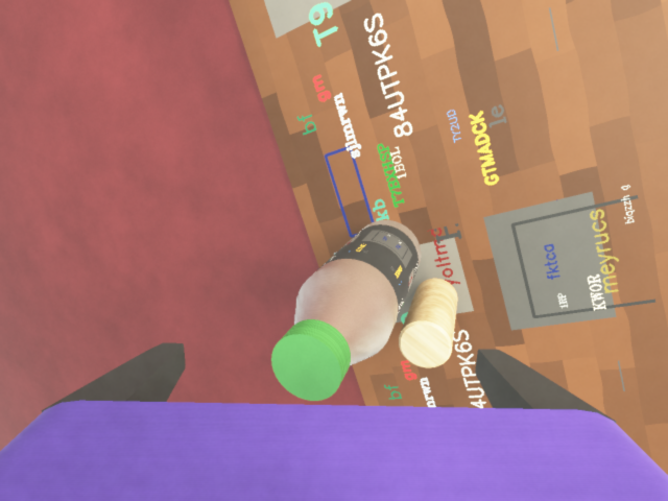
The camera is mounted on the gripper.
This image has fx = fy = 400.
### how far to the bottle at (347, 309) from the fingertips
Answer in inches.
It measures 1.2 inches.

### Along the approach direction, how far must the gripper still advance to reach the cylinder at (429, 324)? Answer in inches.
Roughly 2.9 inches ahead of the tips.

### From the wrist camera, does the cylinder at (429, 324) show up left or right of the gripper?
Going by the photo, right.

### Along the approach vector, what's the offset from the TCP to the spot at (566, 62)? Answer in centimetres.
Approx. 11.6 centimetres.

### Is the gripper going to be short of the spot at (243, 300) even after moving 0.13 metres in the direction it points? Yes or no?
Yes.

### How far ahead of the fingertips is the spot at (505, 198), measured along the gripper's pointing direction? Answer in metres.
0.127 metres or so.

